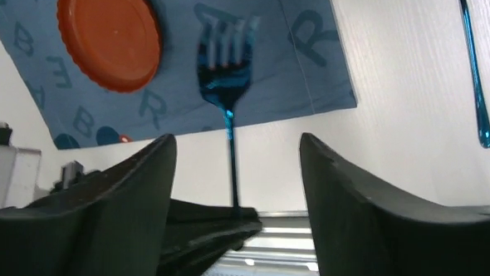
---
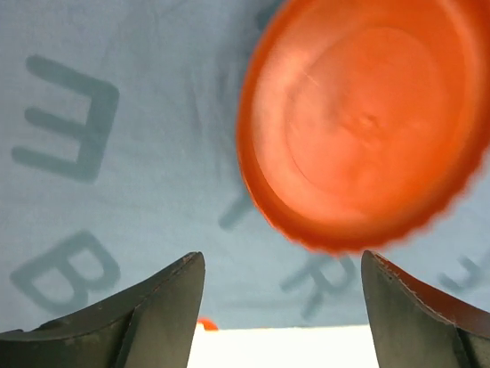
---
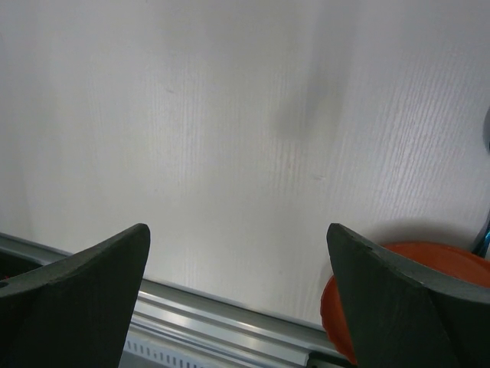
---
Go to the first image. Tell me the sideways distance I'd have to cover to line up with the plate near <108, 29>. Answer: 19.0 cm left.
